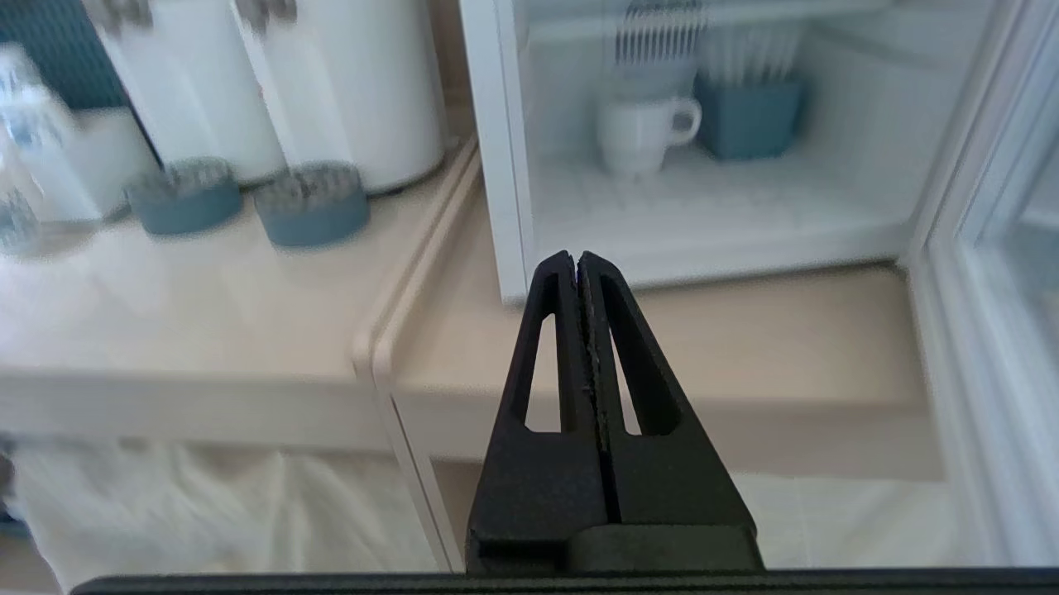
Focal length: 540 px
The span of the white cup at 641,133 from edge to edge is 3.6 inches.
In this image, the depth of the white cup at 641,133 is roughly 20.0 inches.
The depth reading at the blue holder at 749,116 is 20.5 inches.
